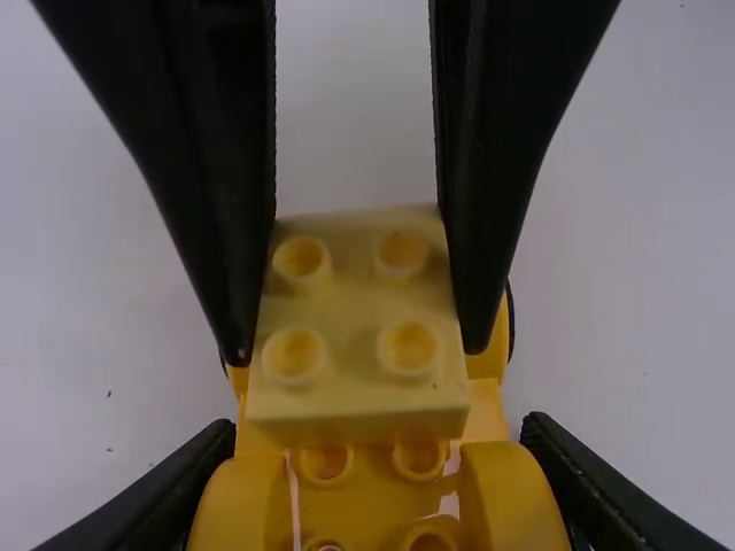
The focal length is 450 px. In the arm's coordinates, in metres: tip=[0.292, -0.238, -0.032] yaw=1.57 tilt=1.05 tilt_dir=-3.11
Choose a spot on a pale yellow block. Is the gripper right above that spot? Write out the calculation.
Pale yellow block: pixel (350, 341)
Going straight down, the gripper lands at: (379, 442)
Error right in the image ≈ -0.002 m
Error up in the image ≈ 0.007 m
Image right, in the arm's axes = (cos(yaw), sin(yaw)) = (cos(1.57), sin(1.57)) = (0.001, 1.000)
Image up, in the arm's axes = (-sin(yaw), cos(yaw)) = (-1.000, 0.001)
Move = error right · image right + error up · image up = -0.002 · (0.001, 1.000) + 0.007 · (-1.000, 0.001) = (-0.007, -0.002) m
New position = tip + move = (0.292, -0.238) + (-0.007, -0.002) = (0.285, -0.240) m
Length of the move = √((-0.007)² + (-0.002)²) = 0.007 m
Lined up (within 0.02 m)? 0.007 < 0.02, so yes
